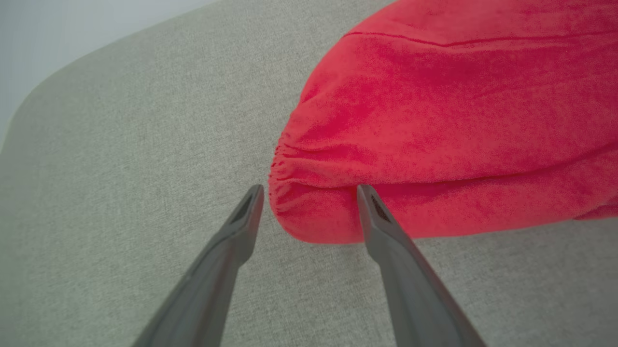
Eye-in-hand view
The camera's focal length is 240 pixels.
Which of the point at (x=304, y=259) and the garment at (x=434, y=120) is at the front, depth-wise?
That's the garment at (x=434, y=120).
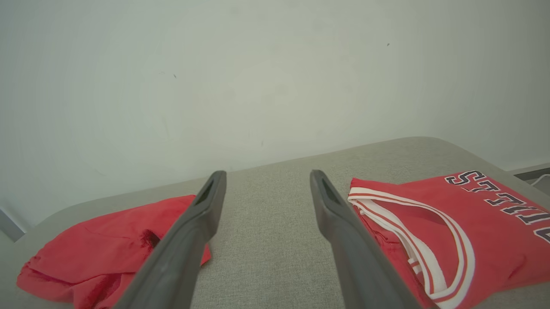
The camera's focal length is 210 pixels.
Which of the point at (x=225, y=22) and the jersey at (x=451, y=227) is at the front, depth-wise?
That's the jersey at (x=451, y=227).
